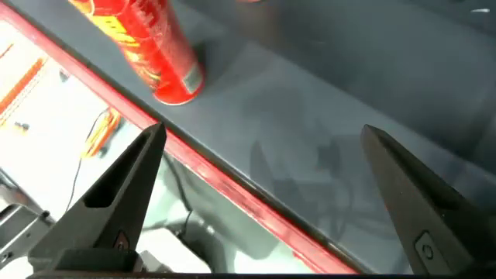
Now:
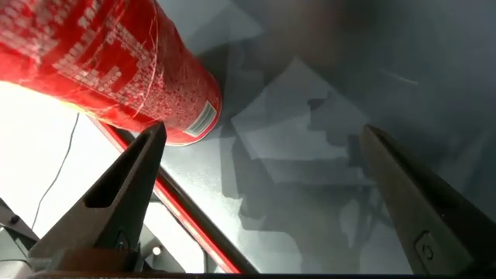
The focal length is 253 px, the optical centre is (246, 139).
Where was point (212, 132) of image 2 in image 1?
[201, 93]
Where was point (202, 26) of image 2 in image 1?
[188, 31]
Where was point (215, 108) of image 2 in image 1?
[201, 76]
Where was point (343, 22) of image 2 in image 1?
[282, 16]
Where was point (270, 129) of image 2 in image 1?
[241, 88]
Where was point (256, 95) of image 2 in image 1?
[229, 68]
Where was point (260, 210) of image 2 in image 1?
[241, 142]
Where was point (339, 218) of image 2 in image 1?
[297, 139]
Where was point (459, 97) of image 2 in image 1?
[366, 51]
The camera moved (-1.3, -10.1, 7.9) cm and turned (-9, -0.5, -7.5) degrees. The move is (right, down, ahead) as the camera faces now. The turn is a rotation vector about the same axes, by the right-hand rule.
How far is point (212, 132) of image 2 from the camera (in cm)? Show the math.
Same point in image 1: (201, 93)
Lens distortion: small
With the camera's turn undone = (201, 93) rotated by (9, 0.5, 7.5) degrees = (211, 45)
Disparity in y = 45 − 132 = -87 px
Pixels from centre = 45 − 139 = -94 px
Depth = (focal length × move down − pixels from centre × move ahead) / disparity = (253 × (-10.1) − (-94) × 7.9) / (-87) = (-2555.3 − (-742.6)) / (-87) = -1812.7 / (-87) = 20.8 cm
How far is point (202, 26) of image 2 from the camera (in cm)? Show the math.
Same point in image 1: (188, 31)
Lens distortion: small
With the camera's turn undone = (188, 31) rotated by (9, 0.5, 7.5) degrees = (204, -27)
Disparity in y = -27 − 26 = -53 px
Pixels from centre = -27 − 139 = -166 px
Depth = (focal length × move down − pixels from centre × move ahead) / disparity = (253 × (-10.1) − (-166) × 7.9) / (-53) = (-2555.3 − (-1311.4)) / (-53) = -1243.9 / (-53) = 23.5 cm
